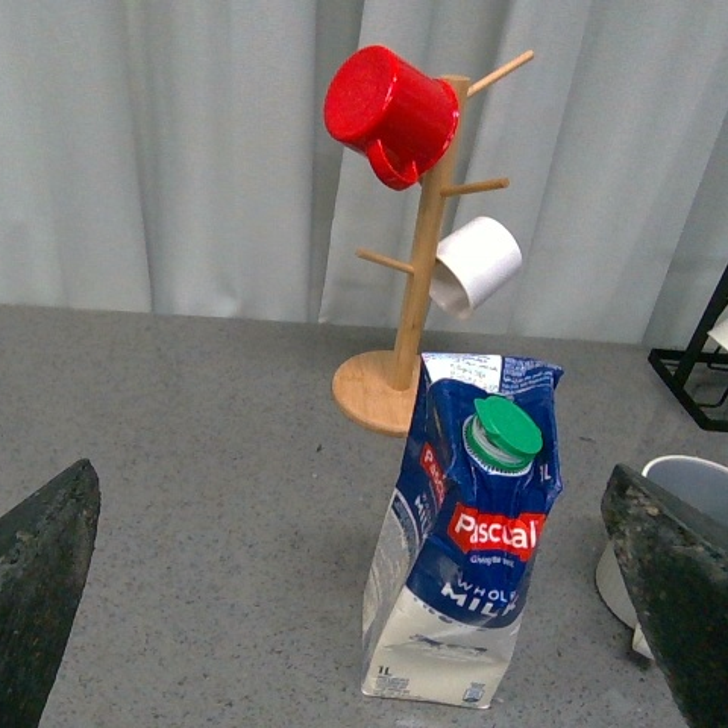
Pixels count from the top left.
Q1. Not the length, the width: how wide is the red cup @ (390, 93)? No need to be exact.
A1. 93mm

Q2. Which object lies further away from the lens, the milk @ (457, 531) or the red cup @ (390, 93)?
A2. the red cup

Q3. Distance between the red cup @ (390, 93) and the milk @ (457, 531) please
No need to be exact.
A3. 277mm

